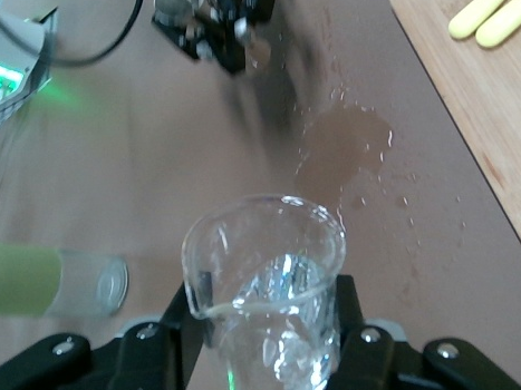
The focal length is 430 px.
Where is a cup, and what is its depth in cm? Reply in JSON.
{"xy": [261, 259], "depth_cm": 16.0}
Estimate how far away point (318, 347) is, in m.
0.143
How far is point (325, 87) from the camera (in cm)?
44.2
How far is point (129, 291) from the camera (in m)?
0.509
